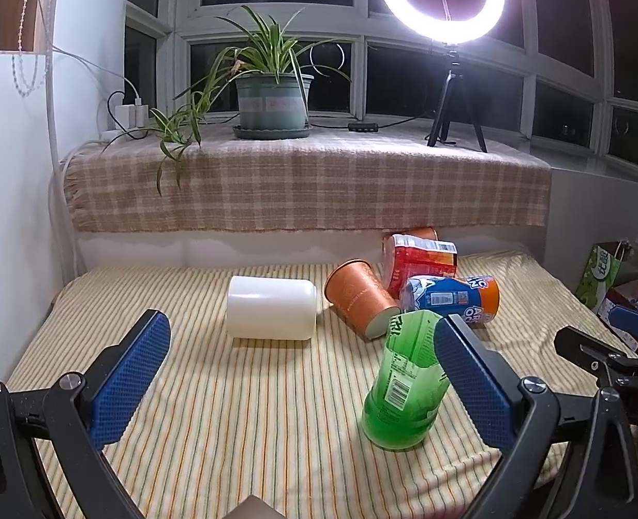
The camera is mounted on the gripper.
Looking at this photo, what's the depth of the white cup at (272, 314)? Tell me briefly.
33.7 cm.
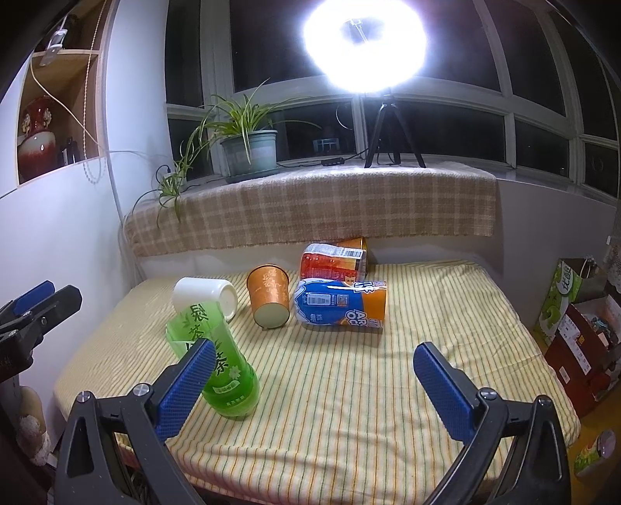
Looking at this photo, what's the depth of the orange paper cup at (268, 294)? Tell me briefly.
33.8 cm.
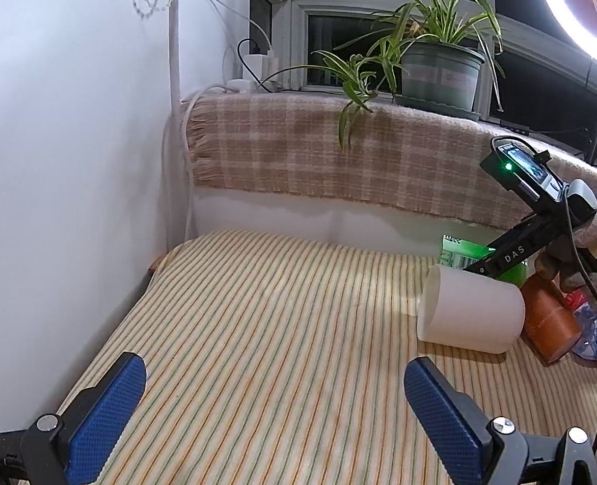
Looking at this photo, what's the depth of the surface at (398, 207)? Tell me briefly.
40.8 cm.
